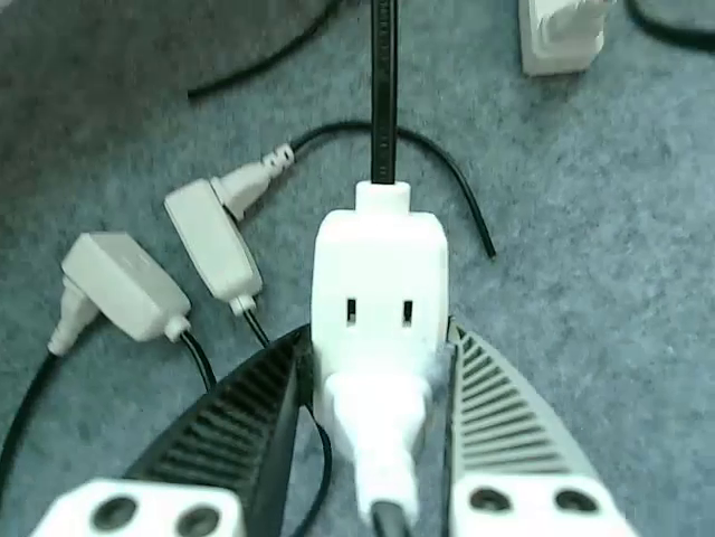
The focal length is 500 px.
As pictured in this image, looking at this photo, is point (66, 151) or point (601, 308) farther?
point (66, 151)

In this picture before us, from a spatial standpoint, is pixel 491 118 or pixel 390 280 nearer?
pixel 390 280

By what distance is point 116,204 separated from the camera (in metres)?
0.25

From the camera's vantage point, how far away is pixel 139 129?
0.821 feet

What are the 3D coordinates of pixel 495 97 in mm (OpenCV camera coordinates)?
(63, -79, 233)

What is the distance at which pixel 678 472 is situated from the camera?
0.687 feet

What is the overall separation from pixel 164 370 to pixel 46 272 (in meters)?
0.08

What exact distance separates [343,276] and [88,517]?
0.07m

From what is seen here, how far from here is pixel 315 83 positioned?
0.24 metres

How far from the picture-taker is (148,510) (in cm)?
7.2

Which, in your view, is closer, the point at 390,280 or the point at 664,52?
the point at 390,280

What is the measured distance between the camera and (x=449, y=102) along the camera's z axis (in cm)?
23.5

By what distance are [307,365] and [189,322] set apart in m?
0.12

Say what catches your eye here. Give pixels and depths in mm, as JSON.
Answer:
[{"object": "white socket block", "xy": [380, 281], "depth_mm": 122}, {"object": "loose plug", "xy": [211, 246], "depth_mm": 212}, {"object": "grey table", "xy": [604, 281], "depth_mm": 220}]

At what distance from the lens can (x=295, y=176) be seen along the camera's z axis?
239 millimetres

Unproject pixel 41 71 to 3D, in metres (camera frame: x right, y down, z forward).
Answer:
(-0.162, -0.101, 0.259)

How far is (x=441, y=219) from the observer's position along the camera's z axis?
0.23m

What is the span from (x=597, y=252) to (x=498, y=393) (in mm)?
145
